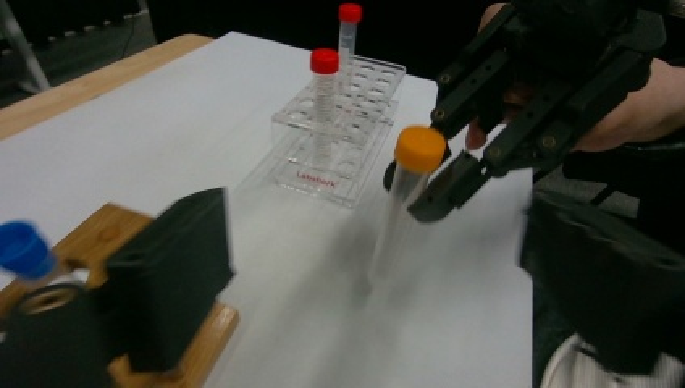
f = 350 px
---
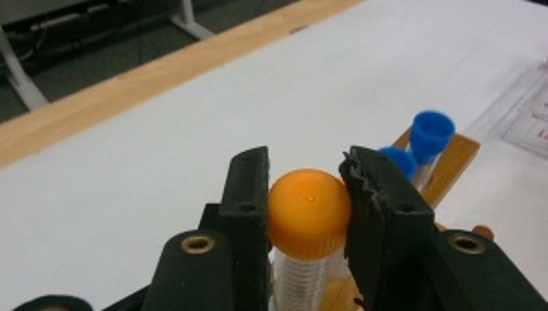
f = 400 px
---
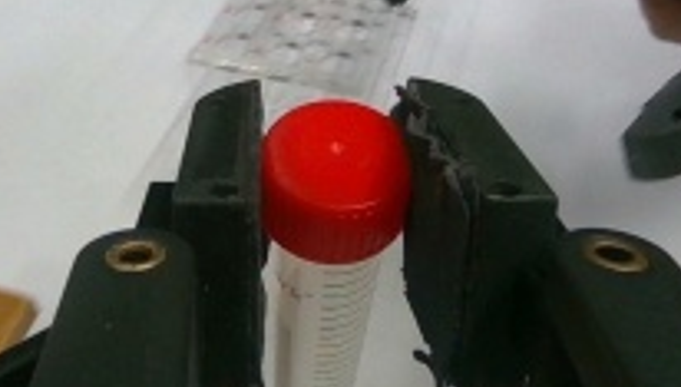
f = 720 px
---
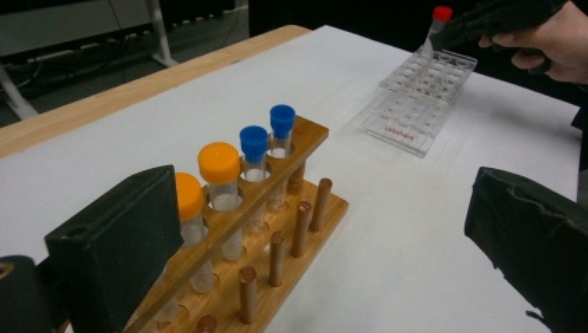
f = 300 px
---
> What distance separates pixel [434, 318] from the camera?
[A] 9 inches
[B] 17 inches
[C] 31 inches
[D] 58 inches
[A]
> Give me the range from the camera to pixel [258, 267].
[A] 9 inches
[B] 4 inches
[A]
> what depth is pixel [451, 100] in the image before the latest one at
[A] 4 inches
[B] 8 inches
[A]
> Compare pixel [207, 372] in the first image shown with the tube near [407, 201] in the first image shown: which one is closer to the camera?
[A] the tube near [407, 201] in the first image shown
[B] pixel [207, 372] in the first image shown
[A]
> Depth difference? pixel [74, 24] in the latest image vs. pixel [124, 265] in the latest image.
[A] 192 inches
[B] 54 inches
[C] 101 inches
[B]
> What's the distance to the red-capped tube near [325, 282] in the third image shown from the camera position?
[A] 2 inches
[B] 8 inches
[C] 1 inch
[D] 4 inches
[D]
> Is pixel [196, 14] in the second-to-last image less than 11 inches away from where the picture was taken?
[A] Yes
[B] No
[B]
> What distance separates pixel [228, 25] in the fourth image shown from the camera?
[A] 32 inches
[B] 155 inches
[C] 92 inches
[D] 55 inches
[C]
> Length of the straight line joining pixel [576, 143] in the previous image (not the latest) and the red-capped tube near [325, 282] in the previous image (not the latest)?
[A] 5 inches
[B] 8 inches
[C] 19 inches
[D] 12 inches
[D]
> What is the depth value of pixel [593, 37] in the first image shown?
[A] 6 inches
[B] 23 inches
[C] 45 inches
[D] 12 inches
[A]
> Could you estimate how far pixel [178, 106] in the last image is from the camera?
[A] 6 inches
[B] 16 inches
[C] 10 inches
[B]
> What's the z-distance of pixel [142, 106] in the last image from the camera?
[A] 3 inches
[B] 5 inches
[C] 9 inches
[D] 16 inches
[D]
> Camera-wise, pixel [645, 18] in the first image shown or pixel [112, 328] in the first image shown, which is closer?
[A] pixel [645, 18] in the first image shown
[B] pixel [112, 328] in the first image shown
[B]
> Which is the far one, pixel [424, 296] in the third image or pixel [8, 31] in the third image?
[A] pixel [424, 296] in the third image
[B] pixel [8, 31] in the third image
[B]
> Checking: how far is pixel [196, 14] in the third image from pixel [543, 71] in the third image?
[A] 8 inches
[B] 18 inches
[A]
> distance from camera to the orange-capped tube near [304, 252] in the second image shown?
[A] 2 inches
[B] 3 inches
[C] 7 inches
[B]
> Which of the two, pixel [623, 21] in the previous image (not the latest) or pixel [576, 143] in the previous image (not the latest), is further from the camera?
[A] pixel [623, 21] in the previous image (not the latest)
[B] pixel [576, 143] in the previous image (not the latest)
[A]
